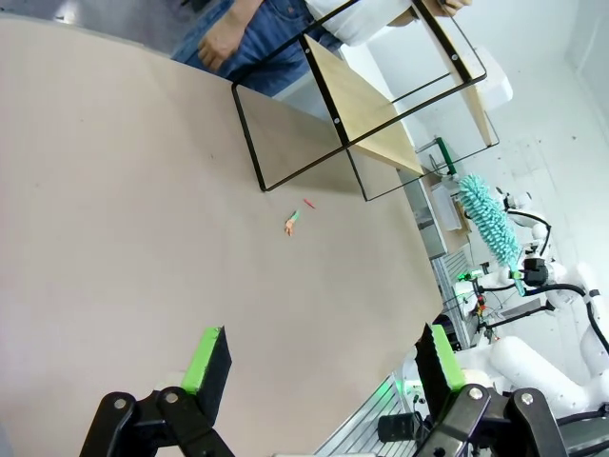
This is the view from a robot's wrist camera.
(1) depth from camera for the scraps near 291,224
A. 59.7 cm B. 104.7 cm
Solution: A
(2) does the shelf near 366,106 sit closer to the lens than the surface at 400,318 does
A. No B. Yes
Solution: B
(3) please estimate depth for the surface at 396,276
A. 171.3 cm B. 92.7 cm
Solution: B
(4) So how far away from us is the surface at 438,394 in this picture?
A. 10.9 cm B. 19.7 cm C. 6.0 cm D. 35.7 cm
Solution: A
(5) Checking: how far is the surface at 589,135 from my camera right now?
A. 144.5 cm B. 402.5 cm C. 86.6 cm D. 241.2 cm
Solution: D
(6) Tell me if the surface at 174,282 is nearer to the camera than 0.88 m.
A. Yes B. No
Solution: A
